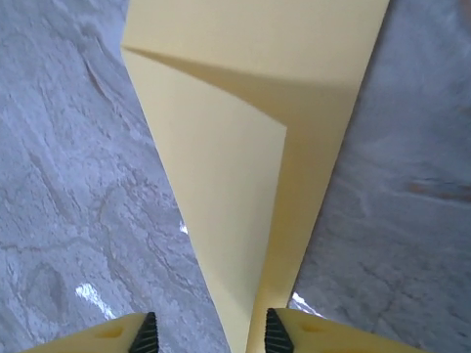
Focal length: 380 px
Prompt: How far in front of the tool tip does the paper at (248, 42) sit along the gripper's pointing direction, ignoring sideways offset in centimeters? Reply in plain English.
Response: 5.9 cm ahead.

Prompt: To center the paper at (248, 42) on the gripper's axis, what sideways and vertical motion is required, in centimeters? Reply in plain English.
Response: Go 1.2 cm right and 6.1 cm up.

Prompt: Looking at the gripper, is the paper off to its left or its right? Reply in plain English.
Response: Right!

